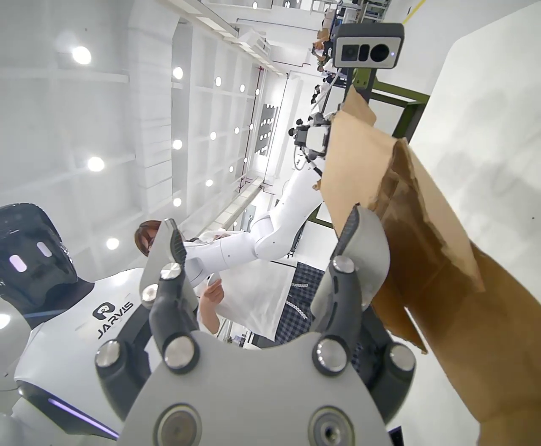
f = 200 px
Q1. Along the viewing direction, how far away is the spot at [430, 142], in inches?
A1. 16

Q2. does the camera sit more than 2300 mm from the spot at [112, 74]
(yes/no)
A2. Yes

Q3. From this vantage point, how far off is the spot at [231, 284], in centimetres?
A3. 86

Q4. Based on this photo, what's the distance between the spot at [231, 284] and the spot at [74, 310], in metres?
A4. 0.58

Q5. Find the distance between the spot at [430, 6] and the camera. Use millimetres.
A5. 1528

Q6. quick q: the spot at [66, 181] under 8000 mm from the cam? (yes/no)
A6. Yes

